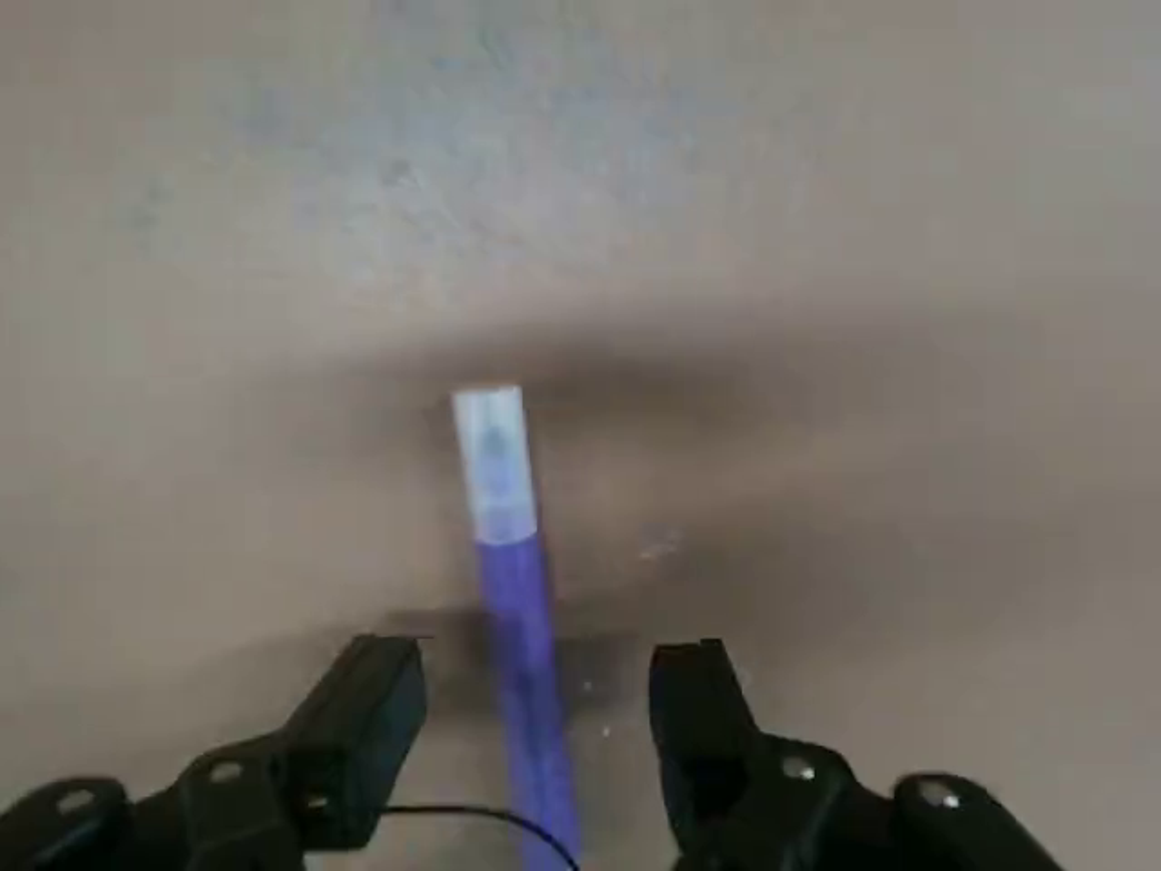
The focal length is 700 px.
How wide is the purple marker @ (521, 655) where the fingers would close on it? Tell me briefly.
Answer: I'd estimate 1.5 centimetres.
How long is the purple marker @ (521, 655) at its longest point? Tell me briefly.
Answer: Around 11.6 centimetres long.
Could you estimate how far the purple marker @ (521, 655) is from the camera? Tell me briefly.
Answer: 17.3 centimetres.
